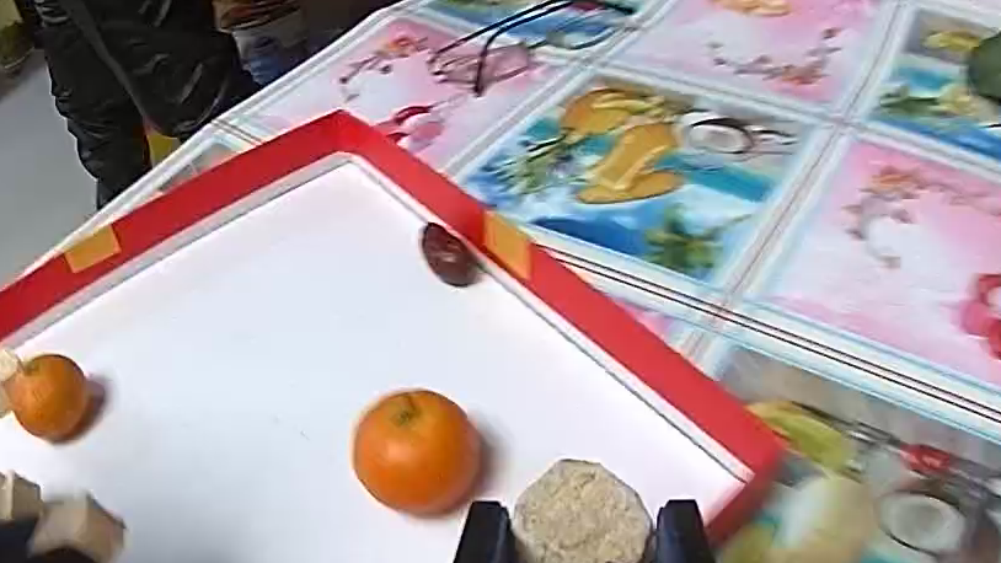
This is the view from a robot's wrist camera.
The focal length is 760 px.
The orange seen at (417, 449) width?
=> It measures about 3.5 cm.
